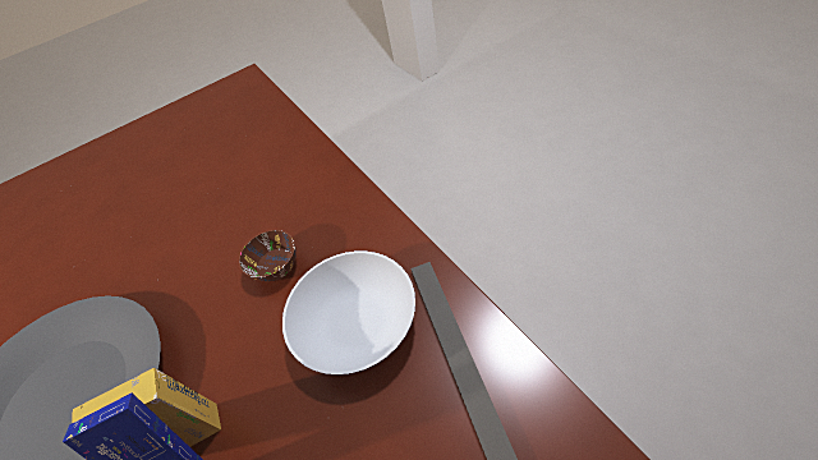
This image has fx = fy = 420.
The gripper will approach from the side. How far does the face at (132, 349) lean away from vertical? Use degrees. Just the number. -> 72
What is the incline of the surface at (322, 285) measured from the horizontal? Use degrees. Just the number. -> 47
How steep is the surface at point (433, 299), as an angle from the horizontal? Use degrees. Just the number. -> 0
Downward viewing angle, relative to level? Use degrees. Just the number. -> 51
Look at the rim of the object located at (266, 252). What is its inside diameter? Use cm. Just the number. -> 7.5
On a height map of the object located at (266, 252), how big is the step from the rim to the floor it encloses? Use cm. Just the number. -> 2.8
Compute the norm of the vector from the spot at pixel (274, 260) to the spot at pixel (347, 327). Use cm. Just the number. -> 16.2
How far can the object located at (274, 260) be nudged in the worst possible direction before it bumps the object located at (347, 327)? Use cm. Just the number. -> 4.3
